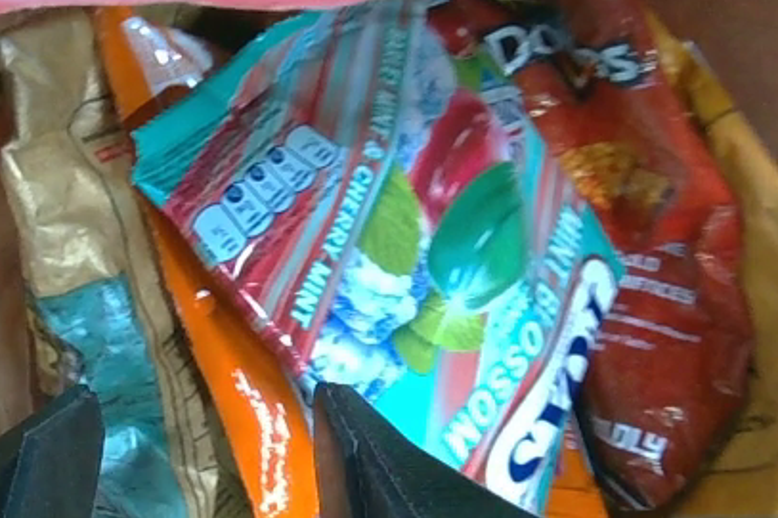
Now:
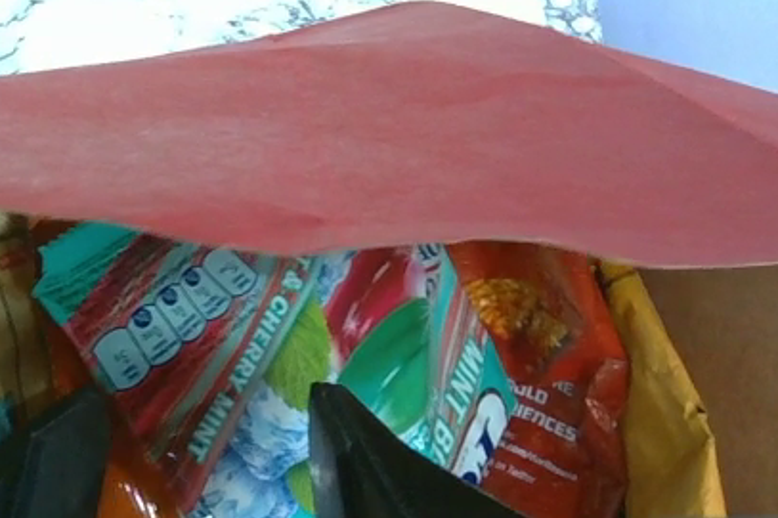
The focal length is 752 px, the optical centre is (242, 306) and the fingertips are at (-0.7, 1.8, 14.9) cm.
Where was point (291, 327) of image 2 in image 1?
[378, 195]
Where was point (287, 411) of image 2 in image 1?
[384, 277]
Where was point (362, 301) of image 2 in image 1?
[445, 165]
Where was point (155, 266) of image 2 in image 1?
[240, 147]
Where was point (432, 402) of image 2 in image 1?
[531, 266]
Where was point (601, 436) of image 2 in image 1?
[719, 291]
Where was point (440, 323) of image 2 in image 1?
[531, 189]
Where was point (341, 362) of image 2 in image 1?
[431, 226]
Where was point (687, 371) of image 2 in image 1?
out of view
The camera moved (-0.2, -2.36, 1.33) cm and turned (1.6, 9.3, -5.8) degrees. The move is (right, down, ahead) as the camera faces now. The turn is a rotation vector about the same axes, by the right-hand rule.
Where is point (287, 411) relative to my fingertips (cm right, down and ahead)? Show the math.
Match in image 1: (384, 277)
Lens distortion: small
Corrected for the turn = (384, 277) rotated by (-1.6, -9.3, 5.8) degrees = (262, 306)
Disparity in y = 306 - 411 = -105 px
Pixels from centre = 306 - 306 = 0 px
Depth = (focal length × move down - pixels from centre × move ahead) / disparity = (752 × (-2.36) - 0 × 1.33) / (-105) = (-1774.72 - 0) / (-105) = -1774.72 / (-105) = 16.9 cm
Right of the camera = (x - centre x) × depth / focal length = (287 - 242) × 16.9 / 752 = 1.0 cm
Down from the camera = (y - centre y) × depth / focal length = (411 - 306) × 16.9 / 752 = 2.4 cm
Offset = (right, down, depth) - fingertips = (1.0, 2.4, 16.9) - (-0.7, 1.8, 14.9) = (1.7, 0.6, 2.0) cm
Is that point where the fingertips would close? no
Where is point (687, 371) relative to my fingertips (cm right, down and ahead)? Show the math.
Match in image 1: out of view, so can't triangulate
Estimated depth ≈ 21.2 cm
Right of the camera ≈ 12.7 cm
Down from the camera ≈ 1.9 cm
Offset = (right, down, depth) - fingertips = (12.7, 1.9, 21.2) - (-0.7, 1.8, 14.9) = (13.4, 0.1, 6.3) cm
Is that point where the fingertips would close? no
